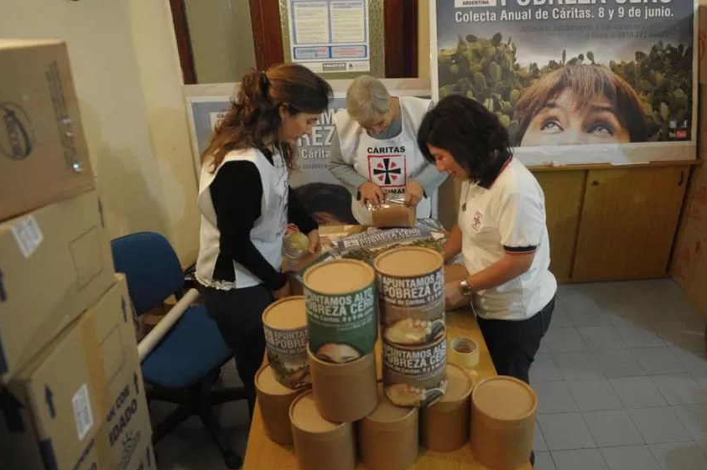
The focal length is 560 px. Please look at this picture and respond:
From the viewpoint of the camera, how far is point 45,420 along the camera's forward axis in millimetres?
1007

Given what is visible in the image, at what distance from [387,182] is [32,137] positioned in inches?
68.1

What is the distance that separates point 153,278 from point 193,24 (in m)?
1.66

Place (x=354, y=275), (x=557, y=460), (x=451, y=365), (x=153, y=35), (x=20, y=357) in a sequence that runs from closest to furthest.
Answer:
(x=20, y=357), (x=354, y=275), (x=451, y=365), (x=557, y=460), (x=153, y=35)

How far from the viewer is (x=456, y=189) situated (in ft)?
10.9

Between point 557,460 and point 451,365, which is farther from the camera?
point 557,460

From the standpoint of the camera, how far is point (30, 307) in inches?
39.1

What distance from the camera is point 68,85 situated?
3.62ft

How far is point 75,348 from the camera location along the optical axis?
1.11 metres

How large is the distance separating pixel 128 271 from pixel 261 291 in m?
0.76

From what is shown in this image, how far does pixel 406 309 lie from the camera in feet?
3.71

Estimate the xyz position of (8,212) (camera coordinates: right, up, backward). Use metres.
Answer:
(-0.59, 0.04, -0.97)

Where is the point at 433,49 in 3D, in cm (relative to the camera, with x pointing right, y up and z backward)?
(44, 103, -311)

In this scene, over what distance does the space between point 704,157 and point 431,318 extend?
9.30 feet

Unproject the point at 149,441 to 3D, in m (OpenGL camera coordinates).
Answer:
(-0.54, -0.55, -1.51)

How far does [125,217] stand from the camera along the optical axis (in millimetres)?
2948

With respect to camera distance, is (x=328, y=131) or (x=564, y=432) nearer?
(x=564, y=432)

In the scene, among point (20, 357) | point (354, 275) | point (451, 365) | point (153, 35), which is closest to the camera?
point (20, 357)

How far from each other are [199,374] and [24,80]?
4.64 feet

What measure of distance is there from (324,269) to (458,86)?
7.44ft

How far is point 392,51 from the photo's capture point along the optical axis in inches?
133

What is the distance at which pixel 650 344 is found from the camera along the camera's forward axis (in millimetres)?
2913

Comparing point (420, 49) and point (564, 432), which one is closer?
point (564, 432)
